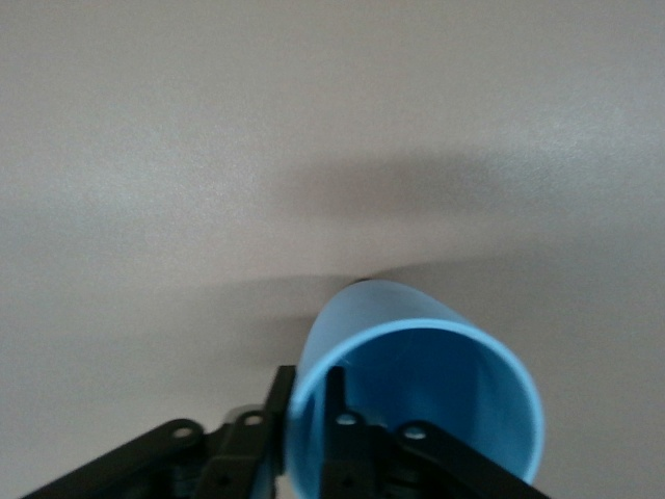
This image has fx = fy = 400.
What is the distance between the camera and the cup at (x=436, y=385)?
Approx. 18.0 centimetres.
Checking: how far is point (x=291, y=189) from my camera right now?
Approx. 19.9 centimetres.
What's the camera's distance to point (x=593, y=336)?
Approx. 21.6 centimetres.
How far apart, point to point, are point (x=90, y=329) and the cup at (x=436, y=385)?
Approx. 17.6 centimetres.
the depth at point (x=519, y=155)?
Approx. 19.9 centimetres.
